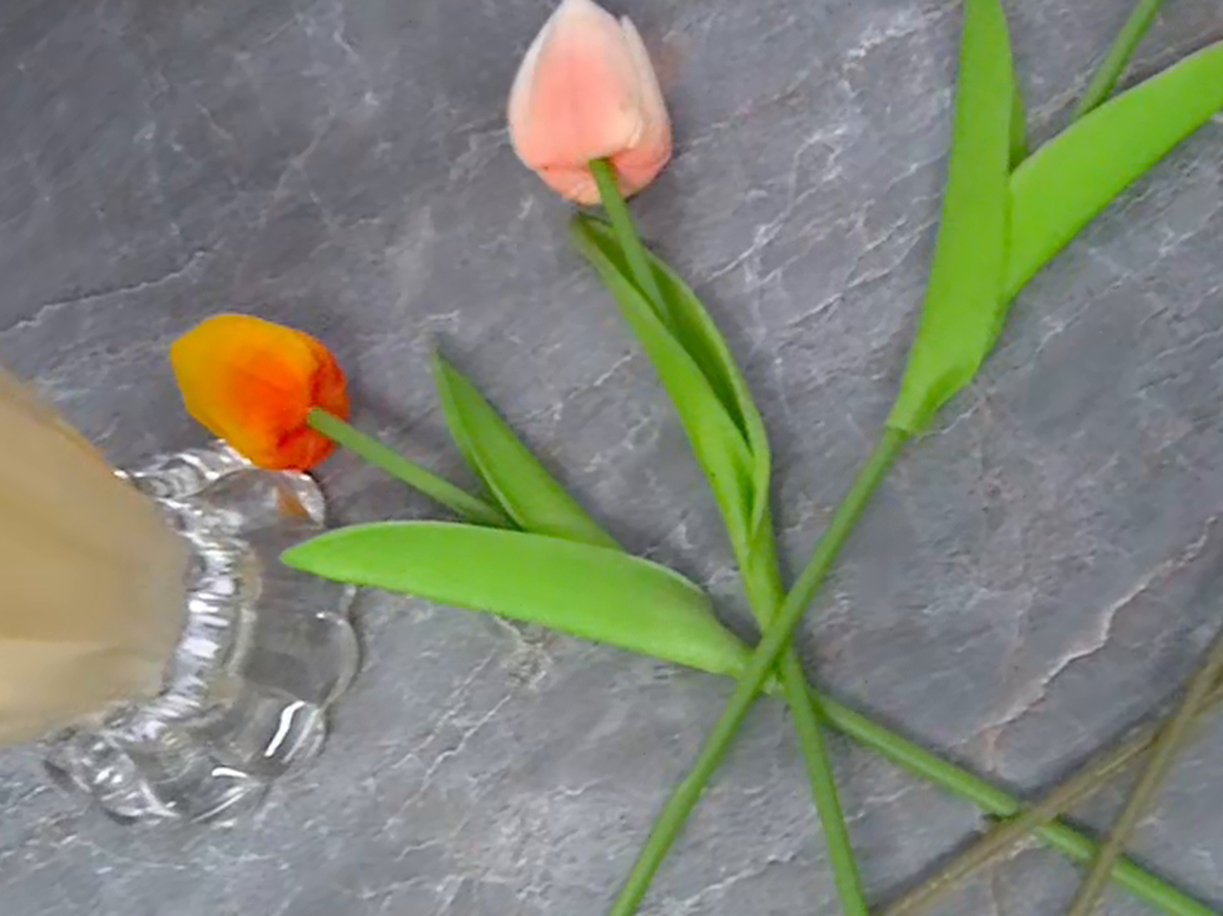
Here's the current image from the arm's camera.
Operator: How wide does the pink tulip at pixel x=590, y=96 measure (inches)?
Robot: roughly 1.5 inches
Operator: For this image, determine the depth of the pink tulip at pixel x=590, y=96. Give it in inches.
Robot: Its depth is about 10.5 inches.
